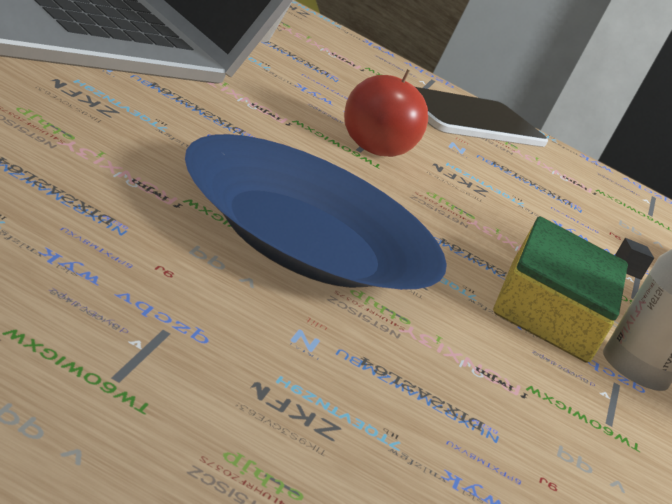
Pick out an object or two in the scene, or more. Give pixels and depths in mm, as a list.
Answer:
- plate (313, 215): 891 mm
- phone (478, 118): 1231 mm

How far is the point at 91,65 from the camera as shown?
0.95m

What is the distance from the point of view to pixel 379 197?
92.1 centimetres

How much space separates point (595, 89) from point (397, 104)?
137.8 cm

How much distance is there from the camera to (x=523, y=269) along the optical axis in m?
0.88

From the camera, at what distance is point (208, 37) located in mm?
1054

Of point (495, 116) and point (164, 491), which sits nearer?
point (164, 491)

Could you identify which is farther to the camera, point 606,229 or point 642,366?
point 606,229

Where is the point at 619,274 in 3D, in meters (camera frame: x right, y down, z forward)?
(0.184, 0.014, 0.936)

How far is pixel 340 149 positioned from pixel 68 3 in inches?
8.50

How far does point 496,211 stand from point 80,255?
42.3cm

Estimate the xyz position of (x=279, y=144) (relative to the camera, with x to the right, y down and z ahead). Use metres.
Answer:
(-0.036, -0.068, 0.919)

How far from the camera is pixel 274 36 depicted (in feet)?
3.96

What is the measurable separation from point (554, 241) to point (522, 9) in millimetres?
2634

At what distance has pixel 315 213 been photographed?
0.90m

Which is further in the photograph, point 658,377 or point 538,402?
point 658,377

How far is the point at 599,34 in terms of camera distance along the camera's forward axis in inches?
91.00

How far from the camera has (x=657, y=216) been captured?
1240 mm
